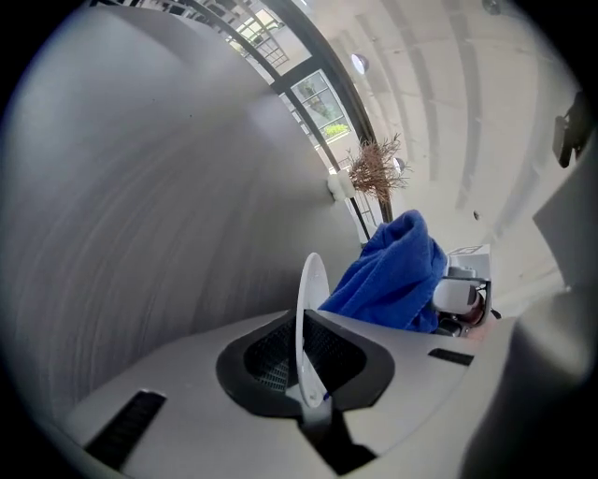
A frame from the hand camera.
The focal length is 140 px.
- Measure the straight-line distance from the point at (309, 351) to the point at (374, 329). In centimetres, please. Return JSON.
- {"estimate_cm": 4}
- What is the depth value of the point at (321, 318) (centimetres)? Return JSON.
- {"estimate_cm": 7}
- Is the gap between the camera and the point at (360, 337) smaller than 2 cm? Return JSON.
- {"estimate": false}
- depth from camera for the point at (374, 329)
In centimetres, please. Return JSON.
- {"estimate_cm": 5}
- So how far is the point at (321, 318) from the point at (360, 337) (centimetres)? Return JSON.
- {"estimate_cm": 2}
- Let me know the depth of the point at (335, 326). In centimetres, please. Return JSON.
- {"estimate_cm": 6}
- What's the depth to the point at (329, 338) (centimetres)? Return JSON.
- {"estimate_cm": 6}
